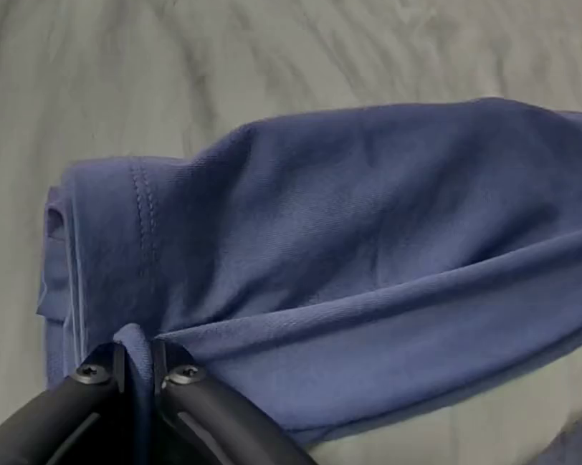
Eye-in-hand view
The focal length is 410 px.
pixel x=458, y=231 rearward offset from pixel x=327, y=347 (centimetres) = 3.0
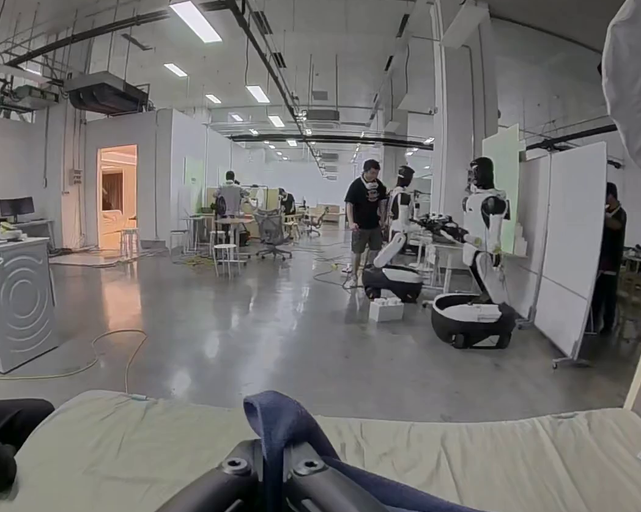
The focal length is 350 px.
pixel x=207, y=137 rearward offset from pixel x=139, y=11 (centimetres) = 304.5
